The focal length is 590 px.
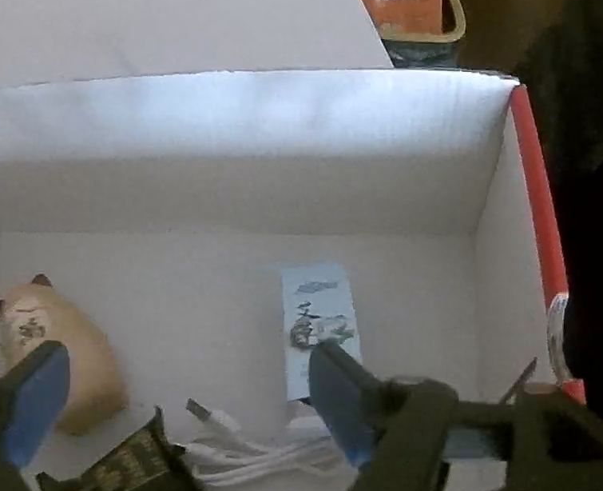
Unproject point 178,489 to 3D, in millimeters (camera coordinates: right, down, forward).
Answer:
(-46, 98, 221)

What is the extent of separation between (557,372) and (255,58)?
306 mm

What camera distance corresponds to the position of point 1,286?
304 millimetres

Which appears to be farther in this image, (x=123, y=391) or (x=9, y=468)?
(x=123, y=391)

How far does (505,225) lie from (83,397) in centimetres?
18.9

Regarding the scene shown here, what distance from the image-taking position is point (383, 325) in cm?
28.6

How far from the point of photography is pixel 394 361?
0.904 feet

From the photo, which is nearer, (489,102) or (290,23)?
(489,102)

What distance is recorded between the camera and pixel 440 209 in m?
0.289

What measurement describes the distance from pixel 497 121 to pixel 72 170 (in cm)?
20.0

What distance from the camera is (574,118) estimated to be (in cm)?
53.7

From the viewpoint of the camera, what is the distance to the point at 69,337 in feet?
0.782

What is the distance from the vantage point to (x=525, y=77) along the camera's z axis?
0.607m

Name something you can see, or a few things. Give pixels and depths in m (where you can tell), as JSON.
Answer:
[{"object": "white power bank", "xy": [315, 320], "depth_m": 0.244}, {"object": "white USB cable", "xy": [270, 455]}, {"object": "black snack packet", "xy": [135, 471], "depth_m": 0.221}, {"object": "beige cat figurine", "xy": [68, 355]}, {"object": "white table", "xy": [125, 5], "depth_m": 0.448}]

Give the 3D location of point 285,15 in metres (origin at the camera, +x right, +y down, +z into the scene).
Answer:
(-0.008, -0.172, 0.426)

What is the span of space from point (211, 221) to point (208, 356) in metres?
0.071

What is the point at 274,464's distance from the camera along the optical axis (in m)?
0.247

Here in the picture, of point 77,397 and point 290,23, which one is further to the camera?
point 290,23
